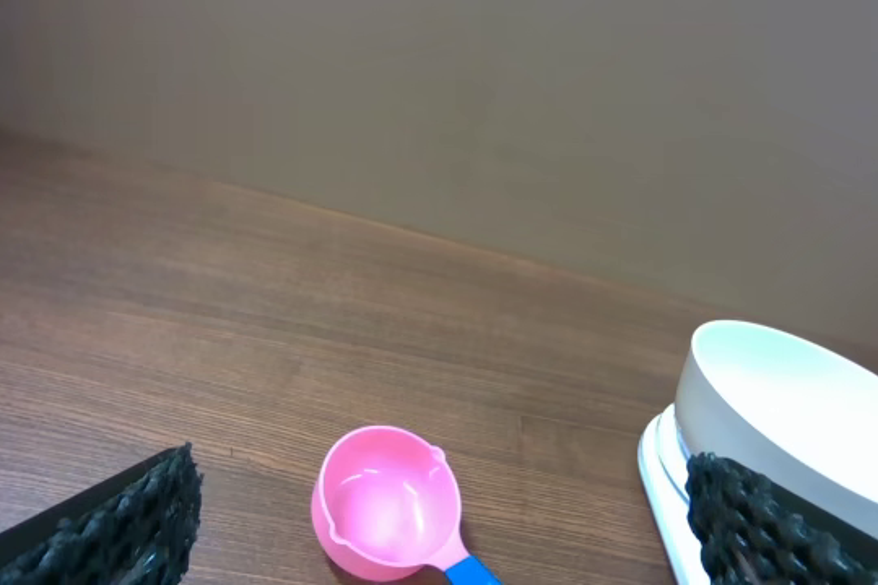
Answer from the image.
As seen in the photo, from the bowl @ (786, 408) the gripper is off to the left.
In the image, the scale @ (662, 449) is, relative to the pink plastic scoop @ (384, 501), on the right.
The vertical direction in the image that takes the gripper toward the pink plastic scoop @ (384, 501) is down.
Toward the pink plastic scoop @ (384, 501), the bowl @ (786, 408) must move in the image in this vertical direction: down.
